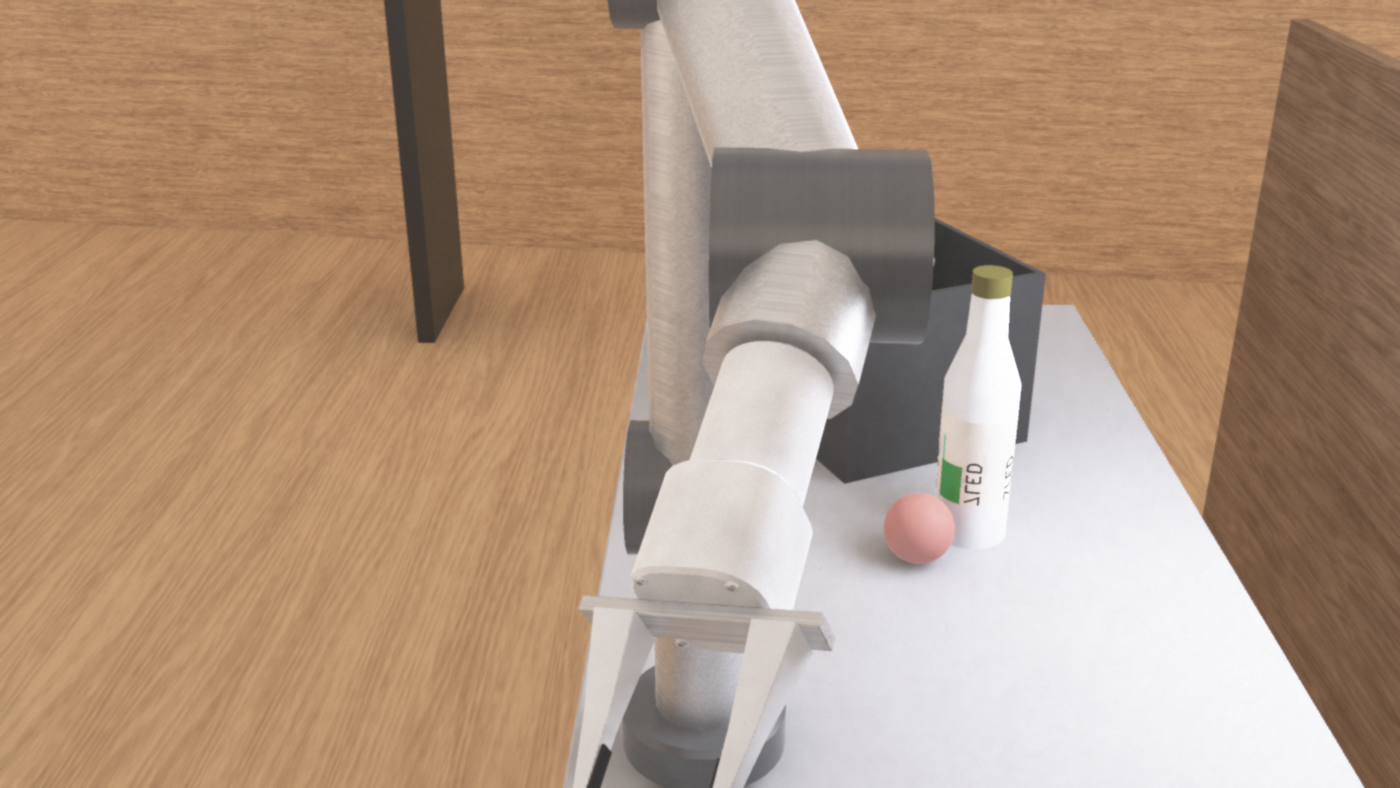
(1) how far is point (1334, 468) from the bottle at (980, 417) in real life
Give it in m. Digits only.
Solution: 0.51
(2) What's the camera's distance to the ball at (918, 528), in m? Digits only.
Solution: 1.06
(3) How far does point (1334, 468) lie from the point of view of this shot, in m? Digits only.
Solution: 1.36
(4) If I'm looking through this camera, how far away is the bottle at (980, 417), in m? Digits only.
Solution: 1.06
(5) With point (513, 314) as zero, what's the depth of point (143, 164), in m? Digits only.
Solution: 0.64
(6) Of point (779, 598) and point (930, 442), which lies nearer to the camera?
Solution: point (779, 598)
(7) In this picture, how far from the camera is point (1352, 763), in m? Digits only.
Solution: 1.31
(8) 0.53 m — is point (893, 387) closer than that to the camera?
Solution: no
